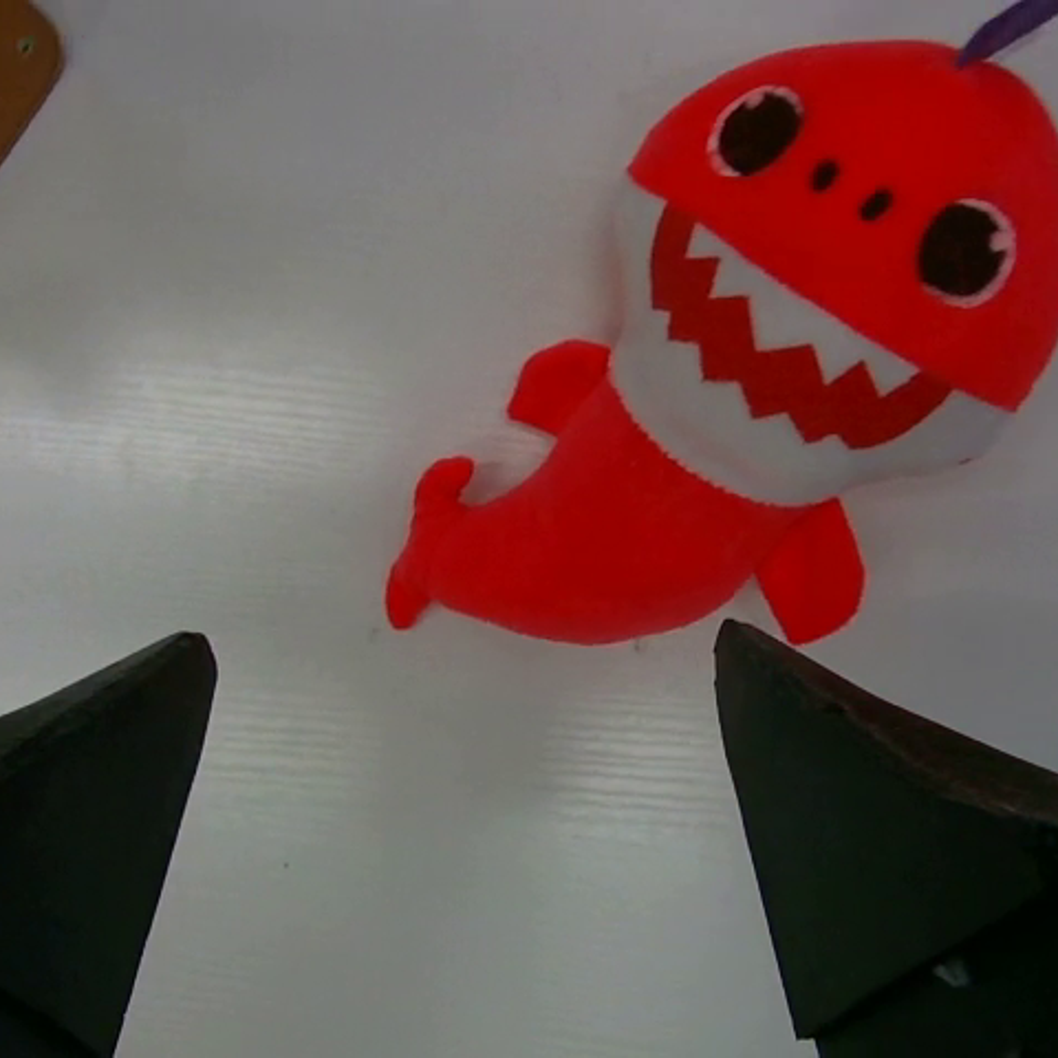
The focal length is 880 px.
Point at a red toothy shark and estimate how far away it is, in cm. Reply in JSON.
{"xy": [851, 214], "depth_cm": 18.9}
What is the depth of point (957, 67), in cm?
19.0
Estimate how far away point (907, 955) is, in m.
0.081
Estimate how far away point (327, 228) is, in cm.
29.4
